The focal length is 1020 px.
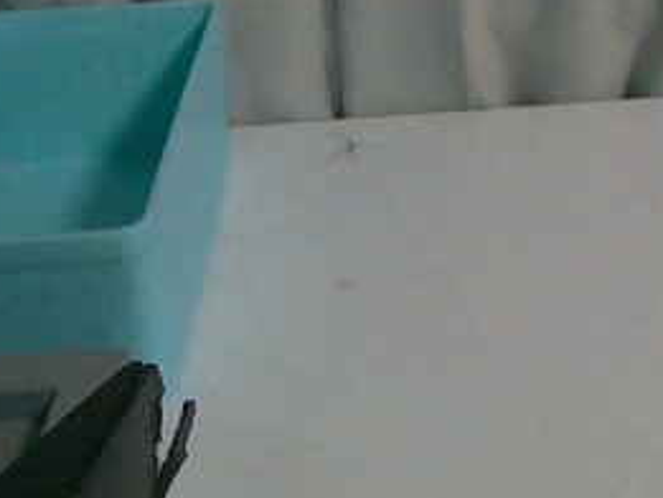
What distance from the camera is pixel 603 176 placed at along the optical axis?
0.608 meters

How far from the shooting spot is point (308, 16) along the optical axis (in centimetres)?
64.5

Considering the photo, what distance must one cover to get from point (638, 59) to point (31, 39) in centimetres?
39.8

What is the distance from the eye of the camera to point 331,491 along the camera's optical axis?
439 millimetres

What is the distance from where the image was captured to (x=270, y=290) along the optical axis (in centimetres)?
55.0

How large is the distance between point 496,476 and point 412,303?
0.393 feet

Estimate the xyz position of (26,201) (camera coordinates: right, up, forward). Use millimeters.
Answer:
(-182, 30, 635)

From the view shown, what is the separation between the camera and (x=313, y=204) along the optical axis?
0.609 m

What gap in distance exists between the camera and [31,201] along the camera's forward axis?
2.084 ft

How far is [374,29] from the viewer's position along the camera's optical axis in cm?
64.4

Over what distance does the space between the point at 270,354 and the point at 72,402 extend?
149 millimetres

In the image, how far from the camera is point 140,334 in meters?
0.456

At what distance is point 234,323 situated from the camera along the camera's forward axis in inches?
20.87

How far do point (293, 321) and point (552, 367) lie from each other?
13.3cm

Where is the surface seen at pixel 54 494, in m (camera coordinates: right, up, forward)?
(-0.021, -0.019, 0.084)

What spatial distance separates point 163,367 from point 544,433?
0.567 ft

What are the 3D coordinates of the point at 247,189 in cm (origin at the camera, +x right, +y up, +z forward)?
(-5.0, 3.8, 62.7)
